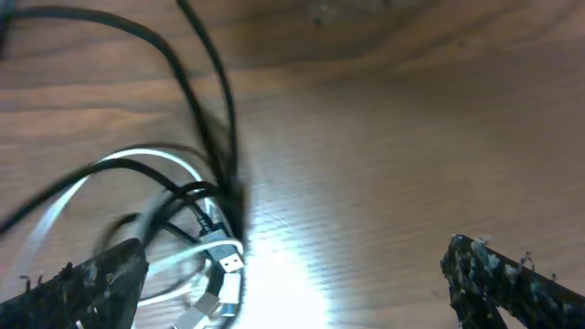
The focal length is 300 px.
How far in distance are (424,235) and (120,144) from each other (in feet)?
0.70

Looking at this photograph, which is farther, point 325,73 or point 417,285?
point 417,285

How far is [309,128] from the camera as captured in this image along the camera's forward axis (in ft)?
0.63

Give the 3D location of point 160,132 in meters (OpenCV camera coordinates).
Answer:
(-0.084, -0.020, 0.192)

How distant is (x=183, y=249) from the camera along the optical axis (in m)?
0.20

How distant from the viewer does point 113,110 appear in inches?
7.44

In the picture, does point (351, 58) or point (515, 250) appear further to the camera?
point (515, 250)

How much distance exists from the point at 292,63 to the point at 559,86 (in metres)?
0.18

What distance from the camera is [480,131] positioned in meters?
0.20

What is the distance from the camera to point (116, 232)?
0.658ft

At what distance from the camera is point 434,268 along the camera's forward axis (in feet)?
0.69

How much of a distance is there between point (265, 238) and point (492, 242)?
0.522 feet

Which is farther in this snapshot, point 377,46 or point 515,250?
point 515,250

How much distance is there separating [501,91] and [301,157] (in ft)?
0.45

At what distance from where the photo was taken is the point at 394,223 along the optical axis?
0.668 ft

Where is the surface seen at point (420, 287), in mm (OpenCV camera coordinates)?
(94, 89, 211)

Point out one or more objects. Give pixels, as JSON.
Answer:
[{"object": "black cord", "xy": [228, 100]}]

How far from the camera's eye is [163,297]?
20.8 centimetres
